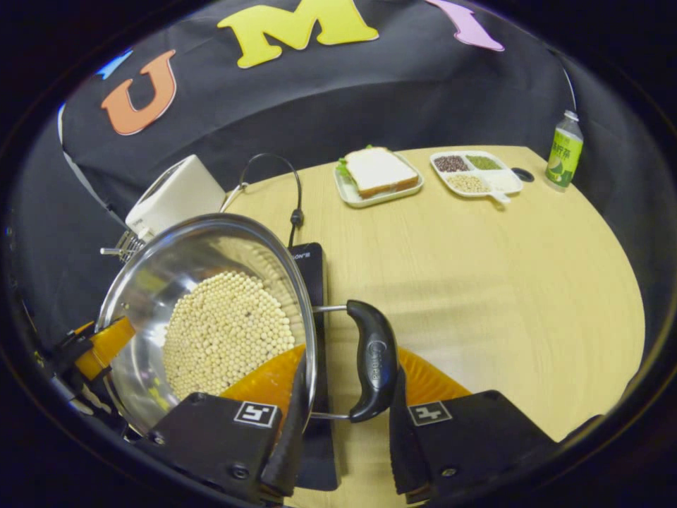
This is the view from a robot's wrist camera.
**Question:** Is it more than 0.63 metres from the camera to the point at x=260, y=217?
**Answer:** no

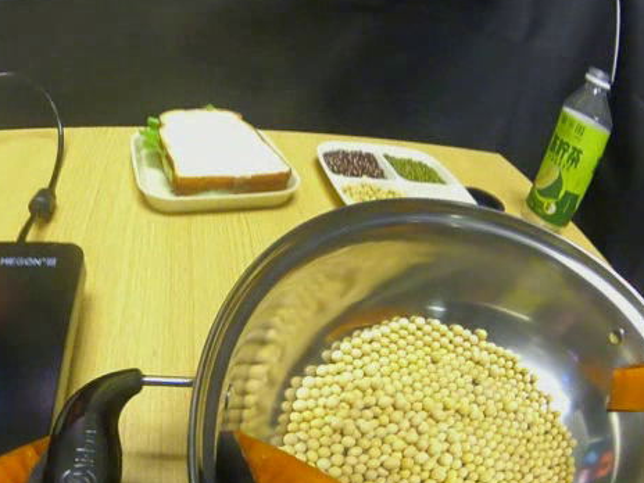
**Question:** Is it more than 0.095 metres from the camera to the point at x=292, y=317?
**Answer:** yes

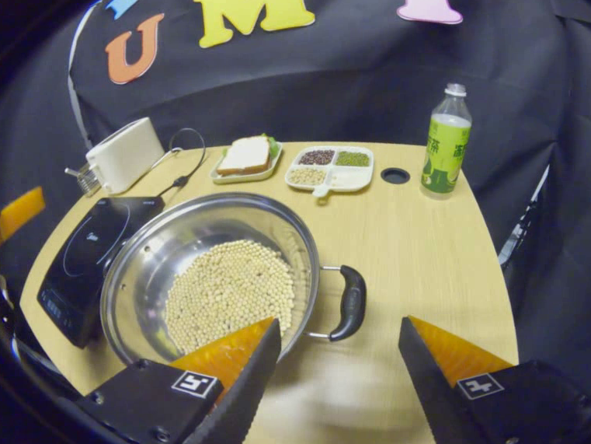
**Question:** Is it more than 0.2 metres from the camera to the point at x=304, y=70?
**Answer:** yes

